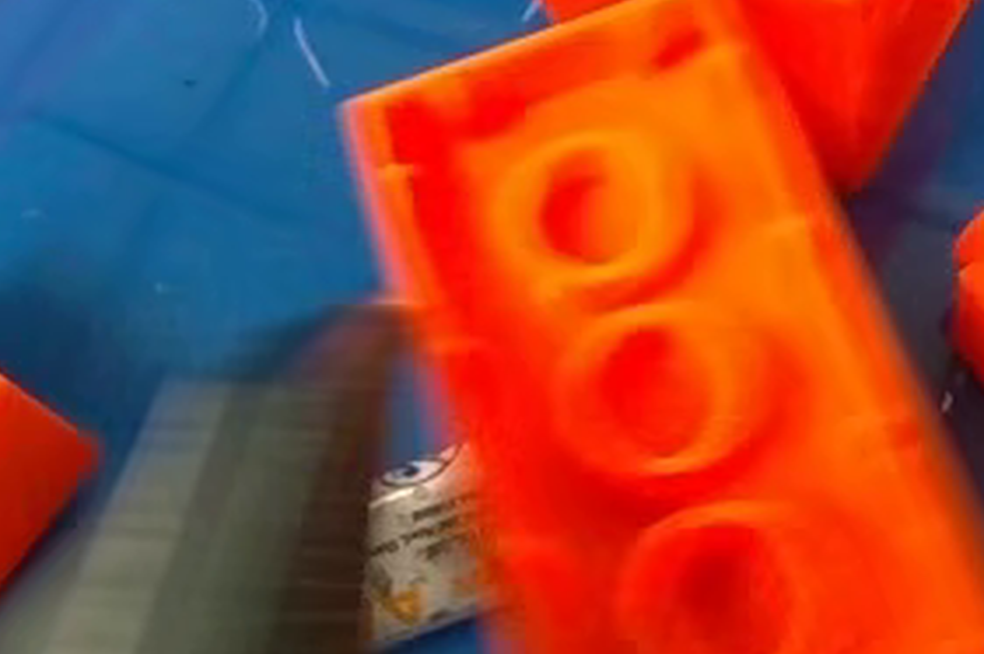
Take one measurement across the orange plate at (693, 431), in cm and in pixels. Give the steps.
True size ≈ 3.0 cm
Endpoints: (489, 505), (898, 357)
Apparent size = √((898 − 489)² + (505 − 357)²) = 435 px
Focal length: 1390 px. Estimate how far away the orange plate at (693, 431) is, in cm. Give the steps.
Depth = focal length × true size ÷ apparent size = 1390 × 3.0 ÷ 435 = 9.6 cm
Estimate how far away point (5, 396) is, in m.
0.122
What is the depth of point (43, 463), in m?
0.130
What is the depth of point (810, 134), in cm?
12.4
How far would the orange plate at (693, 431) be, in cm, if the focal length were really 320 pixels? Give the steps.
Depth = focal length × true size ÷ apparent size = 320 × 3.0 ÷ 435 = 2.2 cm
